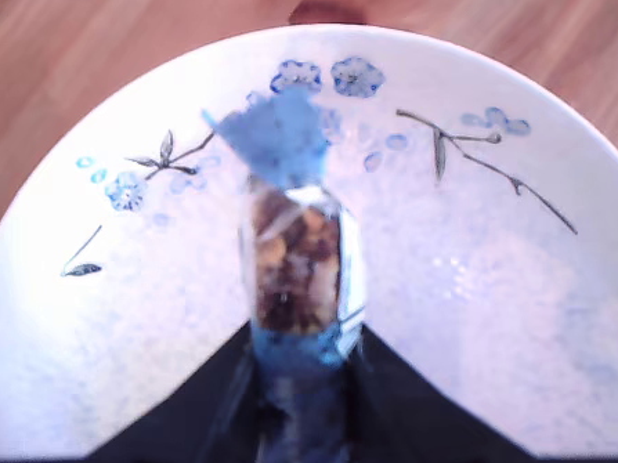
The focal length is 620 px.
Prompt: Find the distance between the point at (253,369) and the camera.
Response: Relative to the camera, the point at (253,369) sits at a depth of 112 mm.

Prompt: I'd like the distance from the camera to the point at (252,152).
Response: Seen from the camera, the point at (252,152) lies at a depth of 110 mm.

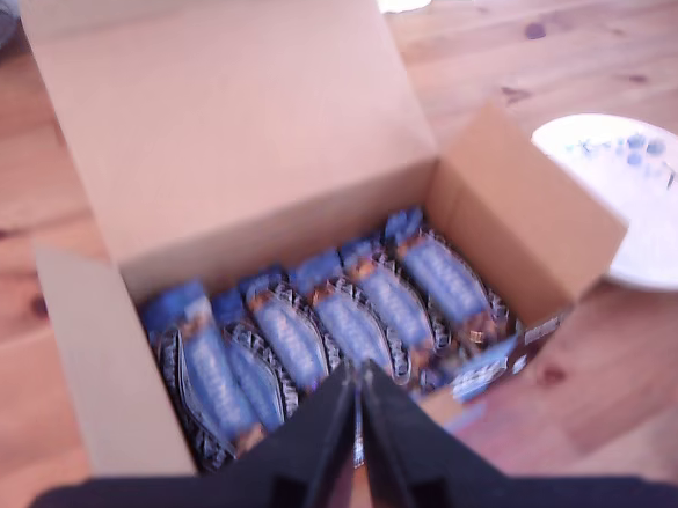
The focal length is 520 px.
Prompt: Find the distance between the point at (238,225) and the camera.
Response: Relative to the camera, the point at (238,225) sits at a depth of 334 mm.

Prompt: I'd like the distance from the camera to the point at (46,466).
Response: Seen from the camera, the point at (46,466) lies at a depth of 314 mm.

